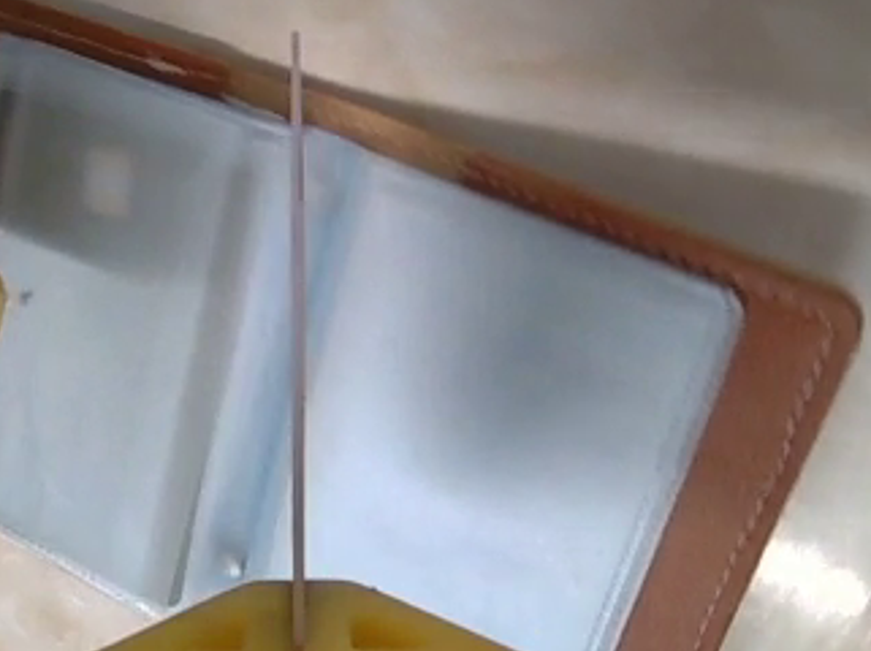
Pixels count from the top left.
what sideways move puts the gripper in line with the reddish-brown stitched-leather card holder at [799, 329]? Give it in centimeters. No need to be exact. Answer: Right by 7 cm
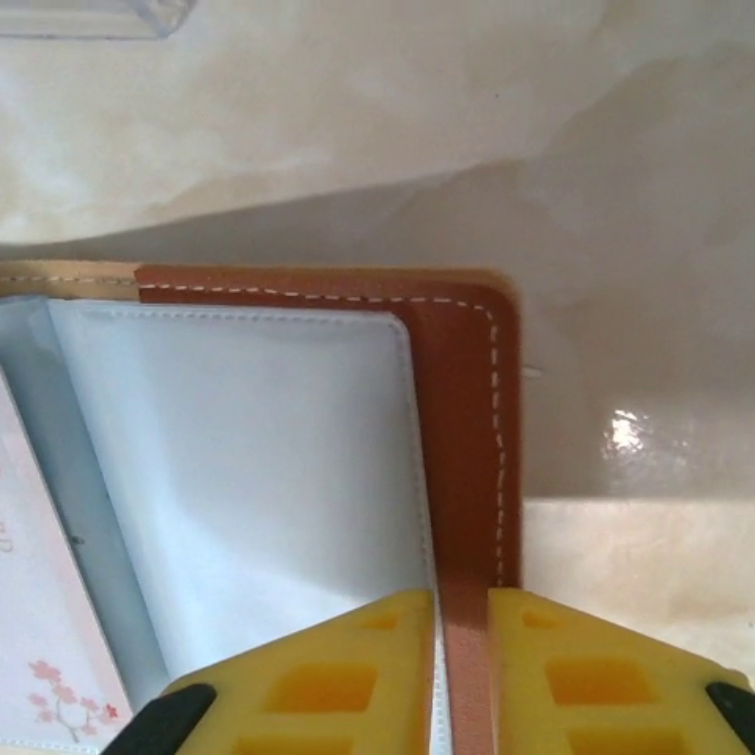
what sideways move puts the gripper in line with the pale VIP-printed card at [36, 677]? Give it in centimeters. No need to be exact. Answer: Left by 8 cm
